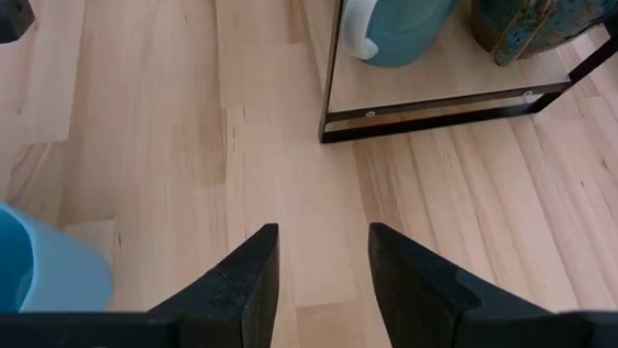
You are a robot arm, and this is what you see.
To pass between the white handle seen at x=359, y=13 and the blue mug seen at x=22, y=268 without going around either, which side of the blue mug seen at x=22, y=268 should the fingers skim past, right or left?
right
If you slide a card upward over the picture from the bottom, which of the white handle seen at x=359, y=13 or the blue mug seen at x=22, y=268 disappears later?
the white handle
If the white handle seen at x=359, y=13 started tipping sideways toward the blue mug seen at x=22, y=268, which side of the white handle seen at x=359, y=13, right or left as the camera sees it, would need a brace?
left
